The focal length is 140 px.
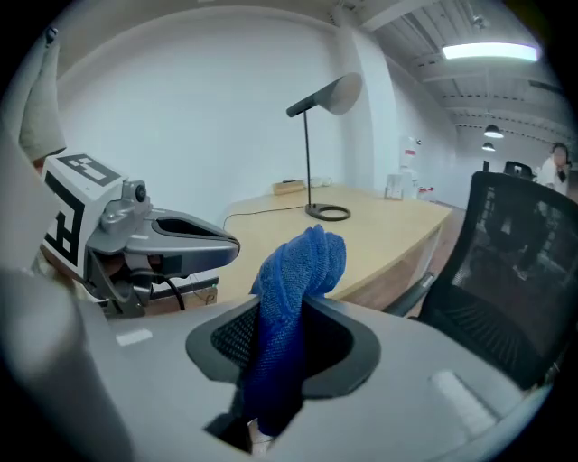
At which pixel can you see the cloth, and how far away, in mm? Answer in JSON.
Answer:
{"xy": [298, 271], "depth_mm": 99}

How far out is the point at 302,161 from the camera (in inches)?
44.16

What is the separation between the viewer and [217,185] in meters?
0.962

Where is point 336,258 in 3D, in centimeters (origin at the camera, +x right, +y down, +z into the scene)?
(4.3, 2.6, 11.2)

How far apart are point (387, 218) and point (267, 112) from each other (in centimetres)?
111.5

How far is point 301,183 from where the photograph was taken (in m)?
1.074

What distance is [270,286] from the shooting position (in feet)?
0.311

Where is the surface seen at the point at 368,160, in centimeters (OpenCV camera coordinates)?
(78.5, -65.5, 112.2)

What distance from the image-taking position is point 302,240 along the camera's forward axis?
0.114 m

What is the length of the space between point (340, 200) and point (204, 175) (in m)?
0.965

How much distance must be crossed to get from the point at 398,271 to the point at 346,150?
1.311 metres

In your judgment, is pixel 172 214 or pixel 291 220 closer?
pixel 172 214

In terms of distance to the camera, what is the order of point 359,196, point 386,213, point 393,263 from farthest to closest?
point 359,196, point 386,213, point 393,263

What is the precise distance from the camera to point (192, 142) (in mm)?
790

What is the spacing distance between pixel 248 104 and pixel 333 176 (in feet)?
3.237

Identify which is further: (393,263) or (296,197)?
(296,197)

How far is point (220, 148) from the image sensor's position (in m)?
0.876

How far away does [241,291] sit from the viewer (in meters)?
0.238
